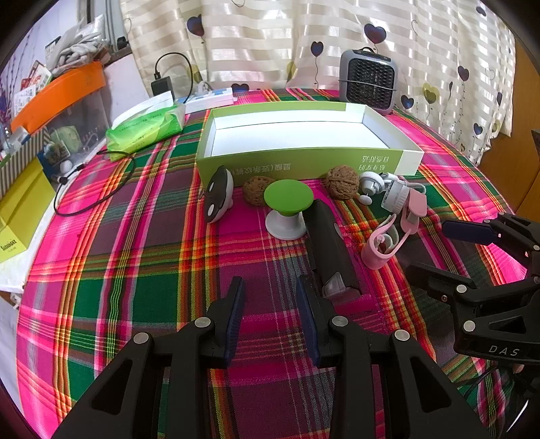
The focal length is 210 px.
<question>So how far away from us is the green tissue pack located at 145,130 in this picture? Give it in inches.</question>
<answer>approximately 10.0 in</answer>
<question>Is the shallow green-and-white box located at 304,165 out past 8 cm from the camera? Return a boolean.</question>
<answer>true</answer>
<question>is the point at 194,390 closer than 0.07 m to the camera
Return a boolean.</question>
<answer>true</answer>
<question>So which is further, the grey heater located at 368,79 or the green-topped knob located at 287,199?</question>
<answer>the grey heater</answer>
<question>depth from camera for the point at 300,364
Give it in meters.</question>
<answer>approximately 0.096 m</answer>
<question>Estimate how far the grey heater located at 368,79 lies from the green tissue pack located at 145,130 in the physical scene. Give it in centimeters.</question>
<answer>approximately 40.3 cm</answer>
